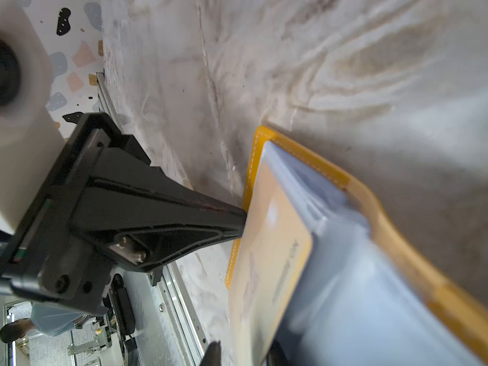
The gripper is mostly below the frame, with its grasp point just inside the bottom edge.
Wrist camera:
To reach the beige-gold card at 276,239, the hand has to go right.
The camera is separated from the beige-gold card at 276,239 by 8.8 centimetres.
